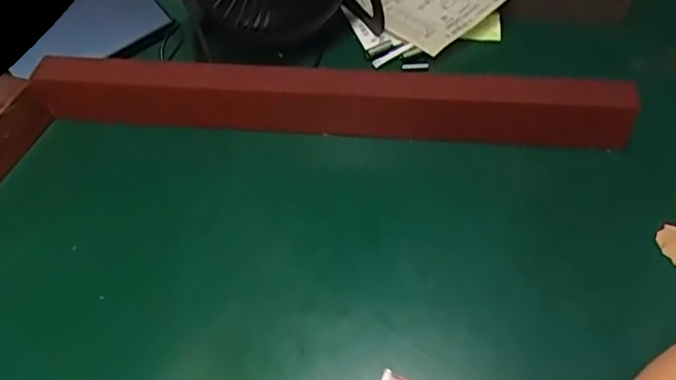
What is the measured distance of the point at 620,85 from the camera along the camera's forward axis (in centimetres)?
36.3

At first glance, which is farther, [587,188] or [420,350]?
[420,350]

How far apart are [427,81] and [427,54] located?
0.071 meters

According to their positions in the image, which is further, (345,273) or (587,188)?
(345,273)

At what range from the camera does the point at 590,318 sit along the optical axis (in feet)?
1.420

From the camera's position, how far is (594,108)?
1.204 feet

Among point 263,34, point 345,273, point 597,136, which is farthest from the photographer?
point 345,273

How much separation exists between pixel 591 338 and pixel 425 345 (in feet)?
0.434

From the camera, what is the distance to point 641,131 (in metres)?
0.387

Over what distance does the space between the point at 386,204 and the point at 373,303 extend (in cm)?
10.3

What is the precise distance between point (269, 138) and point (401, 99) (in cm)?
11.3

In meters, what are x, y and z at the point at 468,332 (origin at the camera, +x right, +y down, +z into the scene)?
(0.107, 0.117, 0.491)

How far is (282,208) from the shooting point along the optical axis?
48.1 cm

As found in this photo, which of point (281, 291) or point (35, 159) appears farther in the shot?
point (281, 291)

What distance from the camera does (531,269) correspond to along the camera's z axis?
1.391 ft

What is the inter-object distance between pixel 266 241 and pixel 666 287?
11.58 inches

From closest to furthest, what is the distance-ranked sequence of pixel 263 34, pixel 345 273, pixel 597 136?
pixel 597 136, pixel 263 34, pixel 345 273

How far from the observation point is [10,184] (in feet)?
1.426

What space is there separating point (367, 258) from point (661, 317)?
212mm

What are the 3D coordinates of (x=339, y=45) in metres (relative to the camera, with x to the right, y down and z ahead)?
(0.001, -0.116, 0.484)

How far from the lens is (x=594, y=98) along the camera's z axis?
0.359 m

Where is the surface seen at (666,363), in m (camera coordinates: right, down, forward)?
(0.135, 0.071, 0.248)

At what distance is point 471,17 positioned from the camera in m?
0.457
